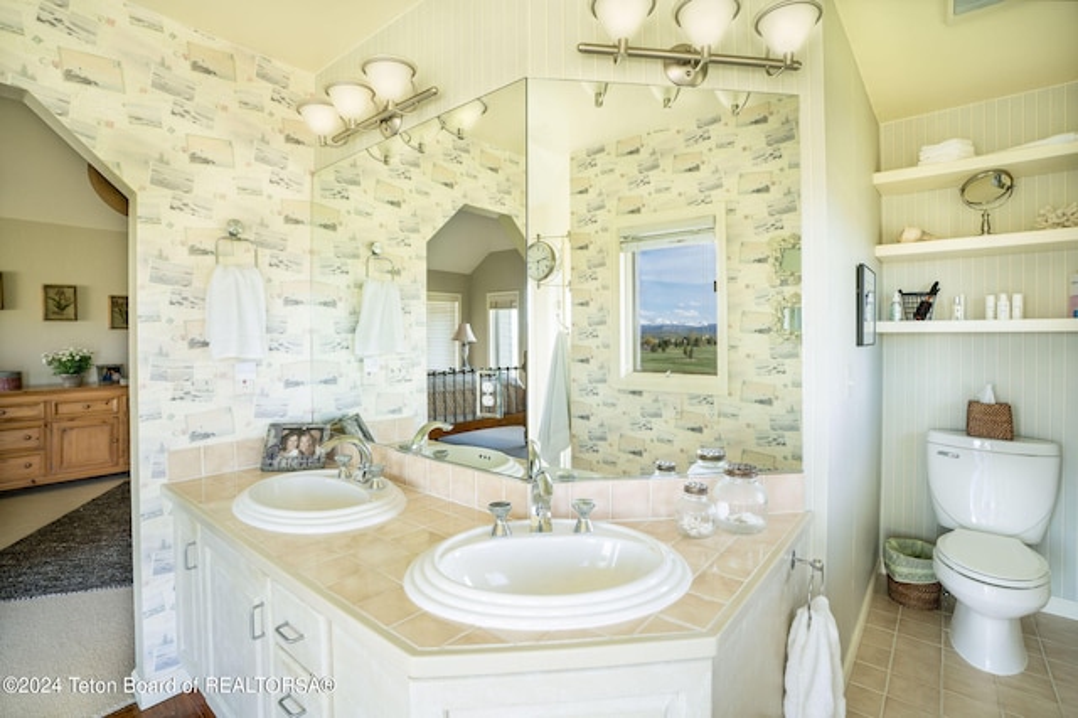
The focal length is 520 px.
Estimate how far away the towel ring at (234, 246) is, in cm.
207.3
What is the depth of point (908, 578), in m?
2.594
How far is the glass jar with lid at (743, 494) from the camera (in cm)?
152.5
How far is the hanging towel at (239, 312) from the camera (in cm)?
205.3
